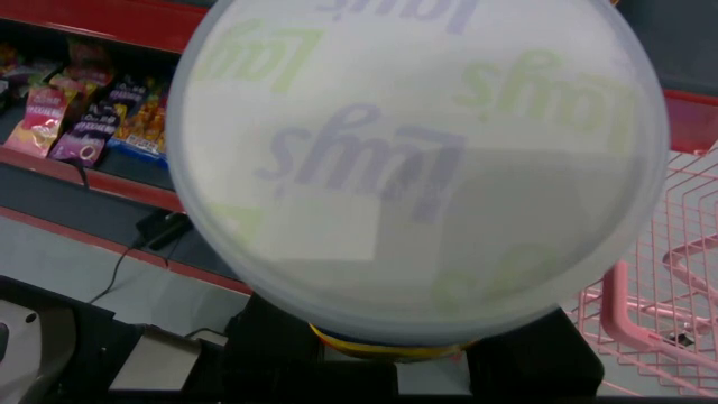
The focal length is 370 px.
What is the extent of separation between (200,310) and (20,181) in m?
0.806

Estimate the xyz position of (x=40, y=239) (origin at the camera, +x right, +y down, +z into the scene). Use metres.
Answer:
(-1.072, 0.124, 1.244)

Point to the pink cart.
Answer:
(662, 279)

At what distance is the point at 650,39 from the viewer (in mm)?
260

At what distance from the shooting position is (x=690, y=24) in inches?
10.50

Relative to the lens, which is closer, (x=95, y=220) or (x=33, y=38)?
(x=33, y=38)

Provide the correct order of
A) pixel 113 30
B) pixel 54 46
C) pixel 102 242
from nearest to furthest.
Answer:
pixel 113 30, pixel 54 46, pixel 102 242

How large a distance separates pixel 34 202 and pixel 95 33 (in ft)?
4.039

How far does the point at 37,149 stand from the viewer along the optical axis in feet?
2.574

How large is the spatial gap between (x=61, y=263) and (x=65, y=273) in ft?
0.141

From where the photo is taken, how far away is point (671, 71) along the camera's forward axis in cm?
24.5

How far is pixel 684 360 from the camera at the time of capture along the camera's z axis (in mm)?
368

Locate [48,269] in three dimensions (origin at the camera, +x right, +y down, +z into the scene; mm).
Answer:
(-1009, 219, 1201)

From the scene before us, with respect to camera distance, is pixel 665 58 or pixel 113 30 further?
pixel 113 30

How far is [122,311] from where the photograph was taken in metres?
1.132

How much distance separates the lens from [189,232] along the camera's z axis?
1.121 m

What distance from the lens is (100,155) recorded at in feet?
2.476

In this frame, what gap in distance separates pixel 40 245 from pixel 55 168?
0.656 meters
